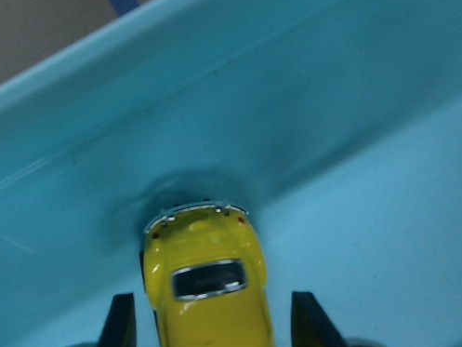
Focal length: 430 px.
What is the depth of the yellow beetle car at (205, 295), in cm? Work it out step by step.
True span ≈ 4.0 cm
Endpoints: (150, 303), (263, 288)
Span in the image = sqrt((263 - 150)^2 + (303 - 288)^2) = 114 px
Depth = focal length * true span / span in the image = 430 * 4.0 / 114 = 15.1 cm
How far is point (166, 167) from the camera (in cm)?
17.8
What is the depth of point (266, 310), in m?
0.155
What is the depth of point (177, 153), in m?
0.177
